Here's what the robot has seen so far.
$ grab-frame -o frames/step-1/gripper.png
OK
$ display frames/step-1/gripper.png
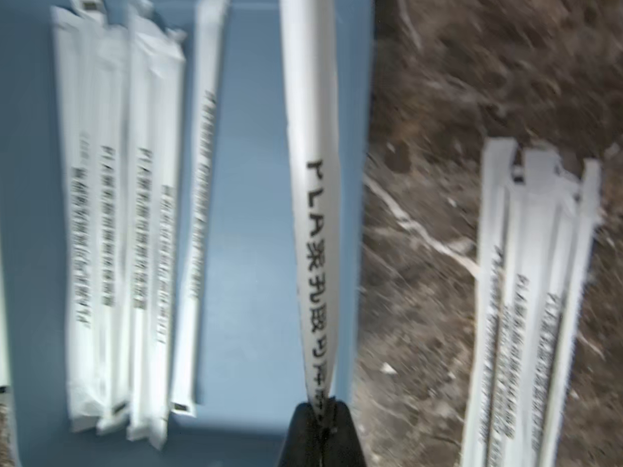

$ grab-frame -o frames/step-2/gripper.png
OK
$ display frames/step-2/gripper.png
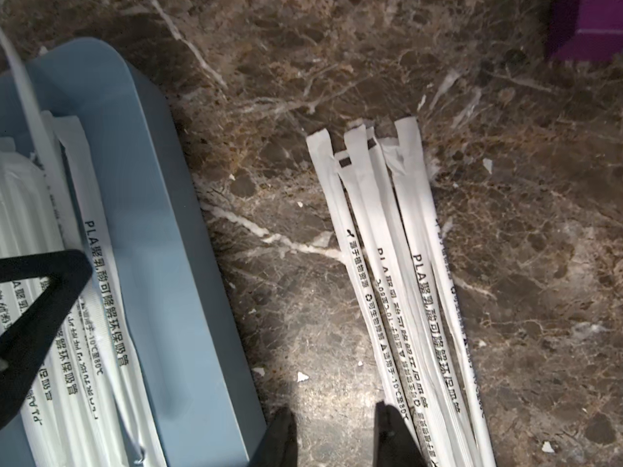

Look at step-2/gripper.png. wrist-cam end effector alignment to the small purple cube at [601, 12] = right by 0.119 m and up by 0.102 m
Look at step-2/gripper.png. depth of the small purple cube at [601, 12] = 0.148 m
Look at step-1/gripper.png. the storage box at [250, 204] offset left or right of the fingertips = left by 0.041 m
